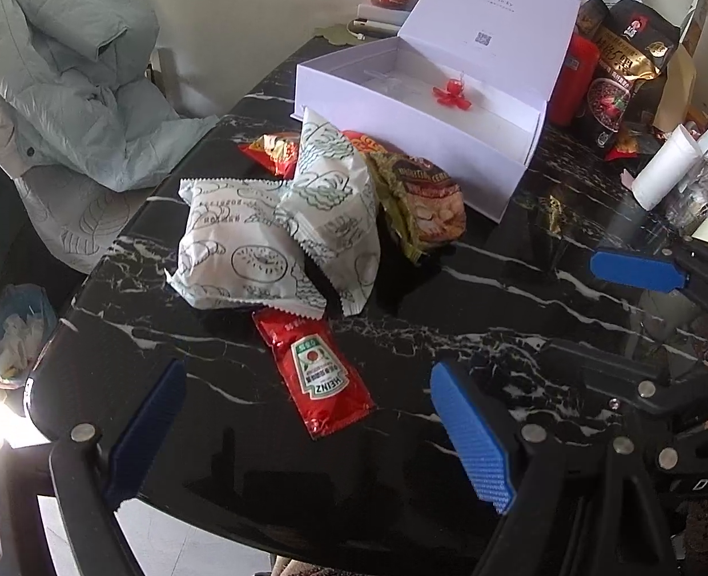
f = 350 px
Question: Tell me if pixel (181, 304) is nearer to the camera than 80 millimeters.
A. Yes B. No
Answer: B.

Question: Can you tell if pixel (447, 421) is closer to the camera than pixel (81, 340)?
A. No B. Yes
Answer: B.

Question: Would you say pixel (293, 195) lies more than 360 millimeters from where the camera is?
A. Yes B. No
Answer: B.

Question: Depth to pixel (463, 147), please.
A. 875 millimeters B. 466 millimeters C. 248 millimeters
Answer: C.

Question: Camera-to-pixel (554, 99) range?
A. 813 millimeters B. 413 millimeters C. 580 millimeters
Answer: B.

